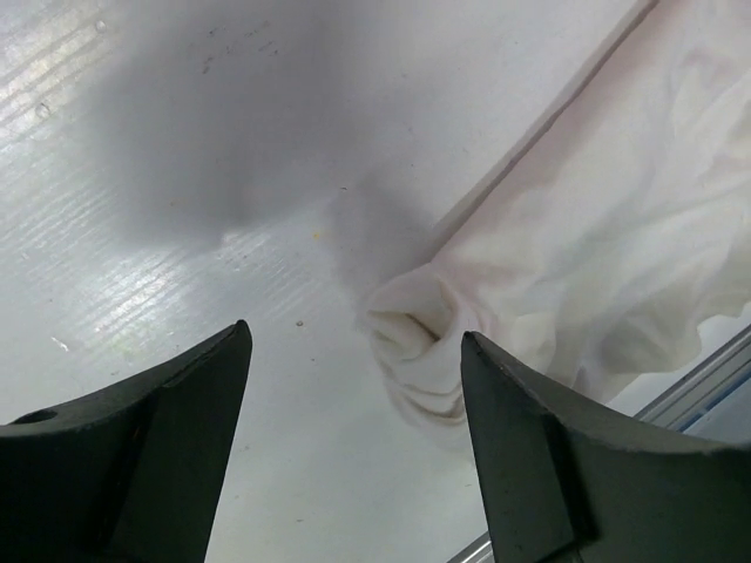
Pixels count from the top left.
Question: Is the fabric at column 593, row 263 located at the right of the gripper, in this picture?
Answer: yep

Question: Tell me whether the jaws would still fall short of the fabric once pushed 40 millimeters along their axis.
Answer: yep

